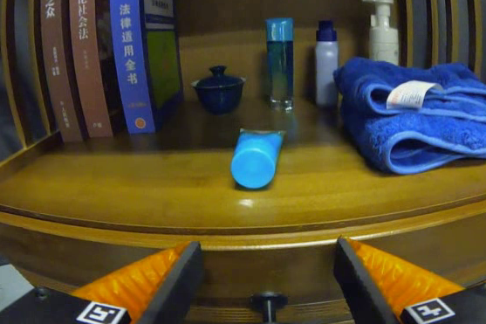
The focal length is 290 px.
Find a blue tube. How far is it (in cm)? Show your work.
Location: (256, 157)
Edge pixels: (233, 154), (277, 164)
Span in the image = √((277 − 233)² + (164 − 154)²) = 45 px
Real span ≈ 2.9 cm
Depth = focal length × real span / span in the image = 290 × 2.9 / 45 = 18.7 cm
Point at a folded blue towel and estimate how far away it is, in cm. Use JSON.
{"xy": [430, 124], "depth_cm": 18.6}
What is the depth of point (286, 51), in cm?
34.5
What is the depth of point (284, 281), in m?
0.139
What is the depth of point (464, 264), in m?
0.143
